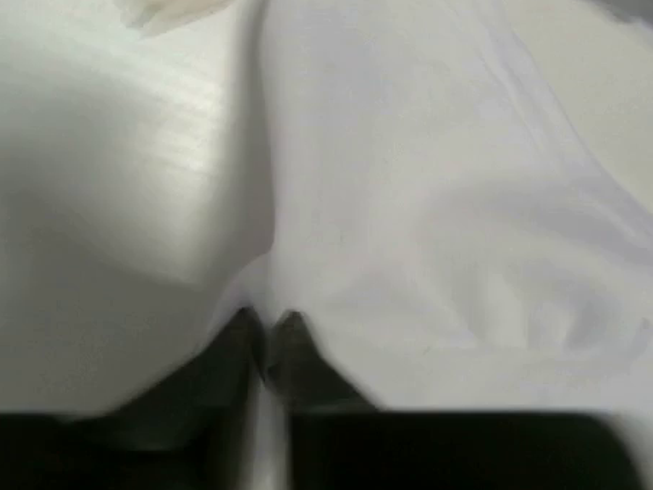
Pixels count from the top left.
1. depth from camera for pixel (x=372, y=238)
17.4 centimeters
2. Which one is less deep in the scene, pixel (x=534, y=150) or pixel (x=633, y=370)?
pixel (x=534, y=150)
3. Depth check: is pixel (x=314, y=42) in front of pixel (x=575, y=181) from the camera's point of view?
yep
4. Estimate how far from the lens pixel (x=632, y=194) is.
21.6 centimeters
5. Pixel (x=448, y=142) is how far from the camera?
18.0 centimeters
